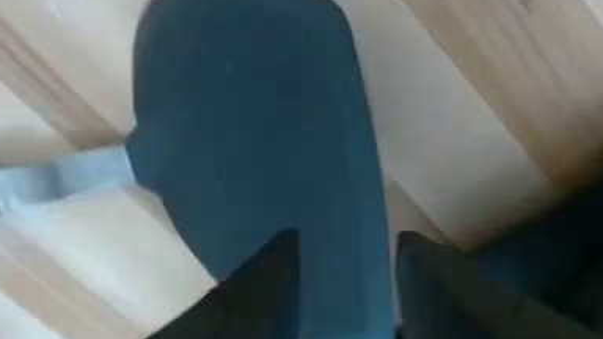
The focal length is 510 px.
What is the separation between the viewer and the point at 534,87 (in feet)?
0.578

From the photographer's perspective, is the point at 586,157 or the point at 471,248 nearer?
the point at 586,157

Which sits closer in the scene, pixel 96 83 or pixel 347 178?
pixel 347 178

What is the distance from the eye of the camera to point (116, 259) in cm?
22.7

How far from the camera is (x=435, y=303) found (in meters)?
0.079

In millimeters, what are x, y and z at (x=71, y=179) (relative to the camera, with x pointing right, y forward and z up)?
(-95, 211, -4)

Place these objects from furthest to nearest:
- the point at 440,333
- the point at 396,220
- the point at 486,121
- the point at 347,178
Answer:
the point at 396,220 > the point at 486,121 > the point at 347,178 > the point at 440,333

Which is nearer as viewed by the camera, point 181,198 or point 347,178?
point 347,178

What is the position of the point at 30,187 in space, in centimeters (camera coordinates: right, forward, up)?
(-11.3, 21.2, -0.7)

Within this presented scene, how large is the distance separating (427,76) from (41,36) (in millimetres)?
141

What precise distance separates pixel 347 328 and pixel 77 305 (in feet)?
0.485

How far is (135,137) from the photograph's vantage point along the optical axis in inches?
7.69

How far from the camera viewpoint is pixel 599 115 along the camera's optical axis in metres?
0.178

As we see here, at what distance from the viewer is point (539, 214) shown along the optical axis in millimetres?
179

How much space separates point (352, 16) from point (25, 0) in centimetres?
11.7

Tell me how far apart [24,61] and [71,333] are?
13.5cm

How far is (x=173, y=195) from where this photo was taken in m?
0.194

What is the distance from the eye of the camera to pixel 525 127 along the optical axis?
0.183m

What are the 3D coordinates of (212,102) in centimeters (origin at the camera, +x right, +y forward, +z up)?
(-2.8, 16.1, 2.1)

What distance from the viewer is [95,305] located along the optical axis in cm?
24.0

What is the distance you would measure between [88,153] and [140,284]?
6.6 centimetres

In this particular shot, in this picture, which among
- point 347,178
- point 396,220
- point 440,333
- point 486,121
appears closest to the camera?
point 440,333

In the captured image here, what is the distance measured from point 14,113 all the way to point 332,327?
0.487 feet
